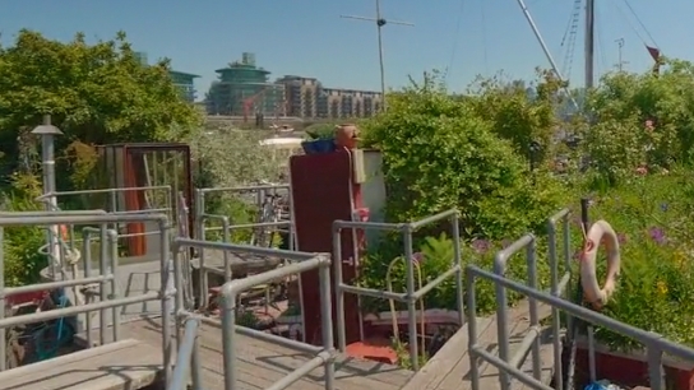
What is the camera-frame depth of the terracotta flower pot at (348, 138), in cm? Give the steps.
Edge pixels: (347, 124), (347, 149)
Physical span across the view: about 25.8 cm
Span in pixels = 149 - 124 = 25 px
Focal length: about 590 px
Distance = focal length * physical span / span in pixels = 590 * 25.8 / 25 = 608.9 cm
